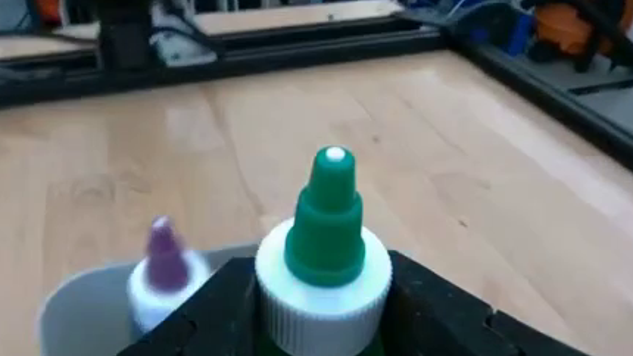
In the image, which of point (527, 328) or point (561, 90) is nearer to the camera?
point (527, 328)

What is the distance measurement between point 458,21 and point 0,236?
504 millimetres

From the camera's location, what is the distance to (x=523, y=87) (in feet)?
1.622

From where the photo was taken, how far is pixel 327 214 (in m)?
0.084

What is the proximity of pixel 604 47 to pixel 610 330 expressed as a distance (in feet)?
8.834

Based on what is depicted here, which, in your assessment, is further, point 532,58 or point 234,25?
point 532,58

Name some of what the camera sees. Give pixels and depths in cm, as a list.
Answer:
- purple-tipped bottle (159,274): 14.9 cm

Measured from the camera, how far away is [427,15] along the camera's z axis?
23.72 inches

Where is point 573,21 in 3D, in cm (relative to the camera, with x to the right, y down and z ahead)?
(126.0, -77.3, 249.5)

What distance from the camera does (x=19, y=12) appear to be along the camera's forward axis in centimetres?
208.1

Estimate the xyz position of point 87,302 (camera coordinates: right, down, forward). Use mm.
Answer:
(-89, 48, 176)

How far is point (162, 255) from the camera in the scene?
146mm

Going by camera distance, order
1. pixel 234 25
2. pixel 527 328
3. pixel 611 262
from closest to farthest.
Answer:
pixel 527 328 < pixel 611 262 < pixel 234 25

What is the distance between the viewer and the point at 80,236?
0.301m

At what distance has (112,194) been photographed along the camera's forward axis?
1.097 ft

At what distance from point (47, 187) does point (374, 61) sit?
360 millimetres

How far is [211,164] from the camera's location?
14.66 inches

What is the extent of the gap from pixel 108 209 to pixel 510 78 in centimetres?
40.6
